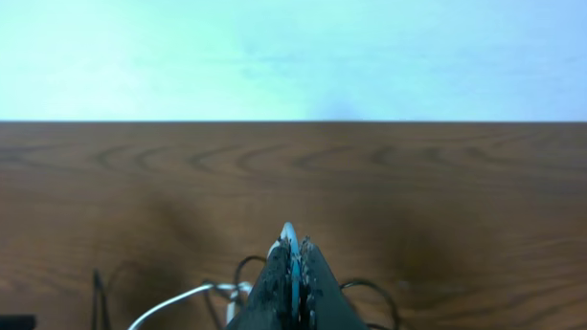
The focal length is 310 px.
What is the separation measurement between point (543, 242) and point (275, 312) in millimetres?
518

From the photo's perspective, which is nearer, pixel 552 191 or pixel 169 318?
pixel 169 318

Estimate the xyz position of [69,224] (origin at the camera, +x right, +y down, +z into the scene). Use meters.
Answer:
(-0.376, 0.099, 0.513)

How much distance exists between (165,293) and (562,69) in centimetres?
68.7

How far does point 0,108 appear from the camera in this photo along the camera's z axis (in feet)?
2.183

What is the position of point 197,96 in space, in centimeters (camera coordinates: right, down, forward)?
(-18.3, -13.2, 58.9)

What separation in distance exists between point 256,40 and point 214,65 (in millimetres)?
92

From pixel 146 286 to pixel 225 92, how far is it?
1.139ft

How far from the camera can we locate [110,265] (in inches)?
18.22

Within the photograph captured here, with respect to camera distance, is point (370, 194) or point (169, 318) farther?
point (370, 194)

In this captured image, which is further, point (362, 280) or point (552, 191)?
point (552, 191)

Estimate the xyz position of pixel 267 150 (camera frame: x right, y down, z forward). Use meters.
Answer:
(-0.049, -0.027, 0.581)

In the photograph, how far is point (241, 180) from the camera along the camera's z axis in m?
0.543

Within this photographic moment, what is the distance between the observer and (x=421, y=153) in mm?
548

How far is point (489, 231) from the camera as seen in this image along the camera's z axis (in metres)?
0.452

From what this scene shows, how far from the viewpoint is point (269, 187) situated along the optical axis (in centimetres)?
53.0

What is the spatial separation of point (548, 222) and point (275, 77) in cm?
47.4

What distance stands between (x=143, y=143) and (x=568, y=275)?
715 mm

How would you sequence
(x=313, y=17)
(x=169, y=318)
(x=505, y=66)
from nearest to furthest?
(x=169, y=318) < (x=313, y=17) < (x=505, y=66)

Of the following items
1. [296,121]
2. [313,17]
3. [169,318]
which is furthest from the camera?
[296,121]

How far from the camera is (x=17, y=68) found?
1.884ft

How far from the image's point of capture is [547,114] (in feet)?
1.821

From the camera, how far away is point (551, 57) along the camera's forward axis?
0.472m
